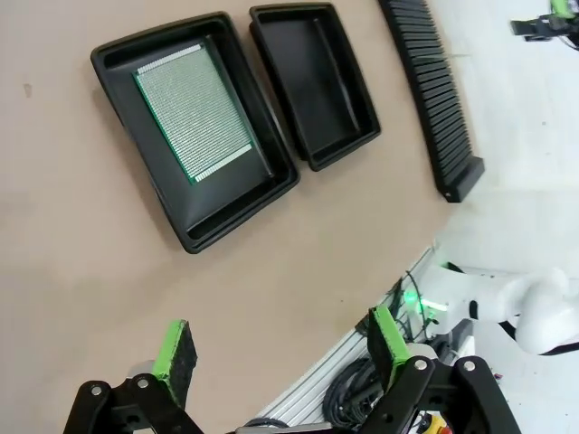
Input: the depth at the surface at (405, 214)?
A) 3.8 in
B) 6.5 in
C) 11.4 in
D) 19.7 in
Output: D
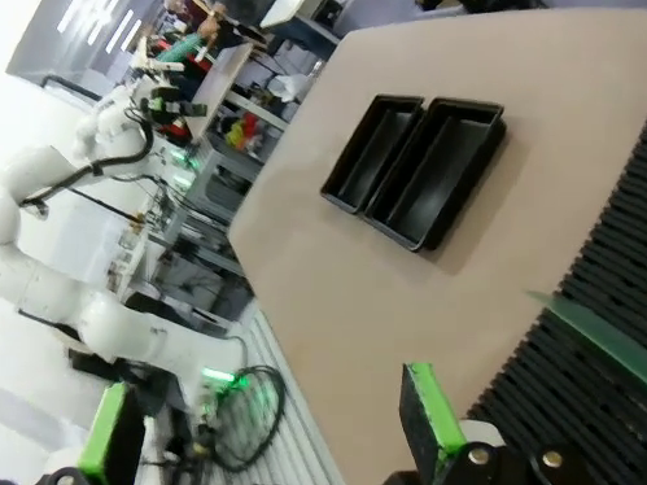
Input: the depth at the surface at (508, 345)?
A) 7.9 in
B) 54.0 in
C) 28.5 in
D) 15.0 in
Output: D
